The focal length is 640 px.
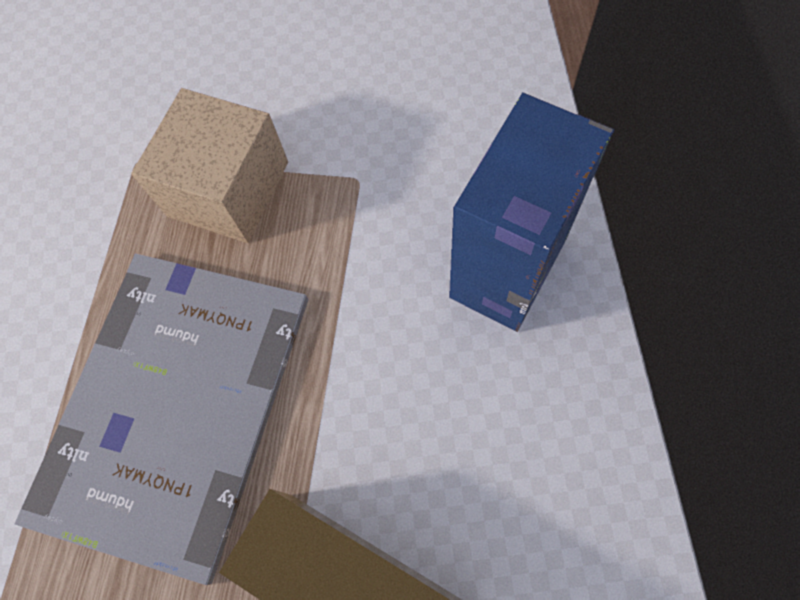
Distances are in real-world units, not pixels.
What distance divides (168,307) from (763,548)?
88.9 centimetres

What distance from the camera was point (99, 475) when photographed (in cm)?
49.3

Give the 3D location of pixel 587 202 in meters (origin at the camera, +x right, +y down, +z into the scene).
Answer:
(0.165, -0.086, 0.565)

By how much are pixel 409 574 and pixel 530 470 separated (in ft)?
0.43

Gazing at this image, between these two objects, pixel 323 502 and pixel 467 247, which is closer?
pixel 467 247

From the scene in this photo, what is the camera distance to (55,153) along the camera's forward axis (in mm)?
614

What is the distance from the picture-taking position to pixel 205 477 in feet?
1.60

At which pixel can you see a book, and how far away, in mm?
(166, 418), 506 mm

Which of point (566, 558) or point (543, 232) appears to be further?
point (566, 558)

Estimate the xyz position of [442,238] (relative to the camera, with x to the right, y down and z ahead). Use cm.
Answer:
(3.7, -5.4, 56.0)

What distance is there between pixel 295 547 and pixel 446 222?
0.29 meters

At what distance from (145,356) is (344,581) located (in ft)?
0.81

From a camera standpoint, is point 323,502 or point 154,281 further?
point 154,281

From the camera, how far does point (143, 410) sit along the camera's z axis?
1.670 ft

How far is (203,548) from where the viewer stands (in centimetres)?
47.1

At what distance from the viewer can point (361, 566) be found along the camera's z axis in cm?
40.8

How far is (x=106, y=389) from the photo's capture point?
1.696ft

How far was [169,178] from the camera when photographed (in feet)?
1.67
